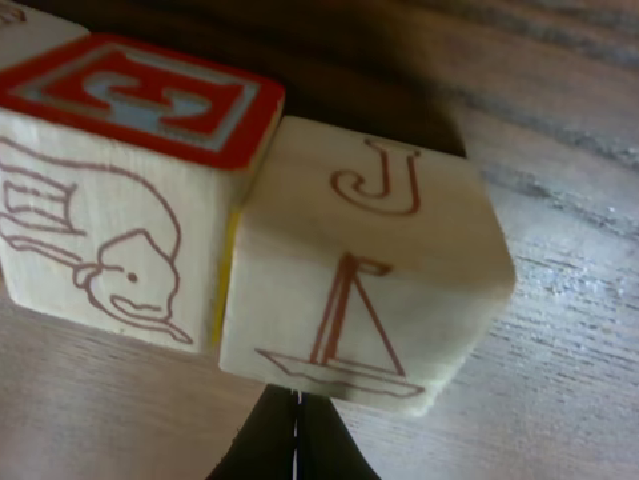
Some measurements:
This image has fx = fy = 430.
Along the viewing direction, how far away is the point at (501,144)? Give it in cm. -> 6.8 cm
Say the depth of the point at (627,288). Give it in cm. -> 8.2 cm
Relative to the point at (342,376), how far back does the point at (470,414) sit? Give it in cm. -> 5.5 cm
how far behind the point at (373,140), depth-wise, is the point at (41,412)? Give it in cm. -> 7.3 cm
